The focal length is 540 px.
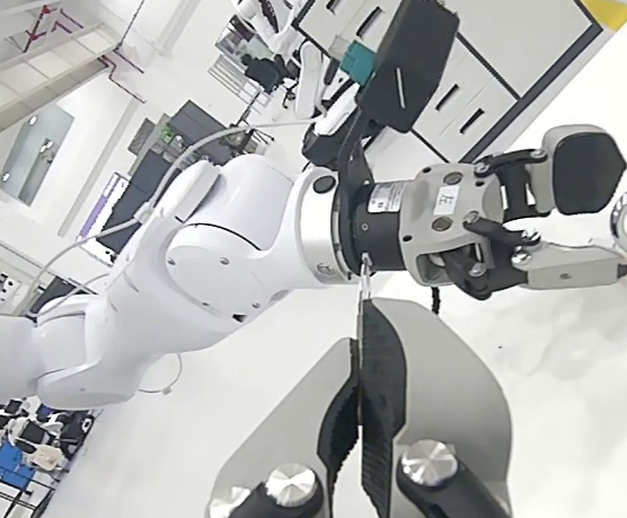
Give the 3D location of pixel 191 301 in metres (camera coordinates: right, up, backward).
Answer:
(-0.097, -0.033, -0.445)

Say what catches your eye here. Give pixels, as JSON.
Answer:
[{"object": "thin key", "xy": [363, 290]}]

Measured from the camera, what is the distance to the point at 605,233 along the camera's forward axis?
368mm

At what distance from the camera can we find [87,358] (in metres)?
0.504

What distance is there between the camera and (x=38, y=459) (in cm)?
583.3

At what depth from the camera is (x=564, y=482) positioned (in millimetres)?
278

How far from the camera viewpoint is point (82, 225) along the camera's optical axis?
7.386m

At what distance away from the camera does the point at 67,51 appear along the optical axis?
7873 mm

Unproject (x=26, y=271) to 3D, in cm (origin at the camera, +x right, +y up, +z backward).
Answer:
(-365.2, -12.3, -699.6)

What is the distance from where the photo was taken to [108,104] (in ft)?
25.561

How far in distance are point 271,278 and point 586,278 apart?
216 mm

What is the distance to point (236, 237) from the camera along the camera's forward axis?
15.90 inches
